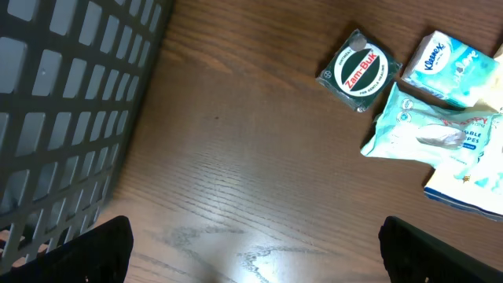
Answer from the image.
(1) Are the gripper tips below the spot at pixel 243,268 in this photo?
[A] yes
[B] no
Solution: B
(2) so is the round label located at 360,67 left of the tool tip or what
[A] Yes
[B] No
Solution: B
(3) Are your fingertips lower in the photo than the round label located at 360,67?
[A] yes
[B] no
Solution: A
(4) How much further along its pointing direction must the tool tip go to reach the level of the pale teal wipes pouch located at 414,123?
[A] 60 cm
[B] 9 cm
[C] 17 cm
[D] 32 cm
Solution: C
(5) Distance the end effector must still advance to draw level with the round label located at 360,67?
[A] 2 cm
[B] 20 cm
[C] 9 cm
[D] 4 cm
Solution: B
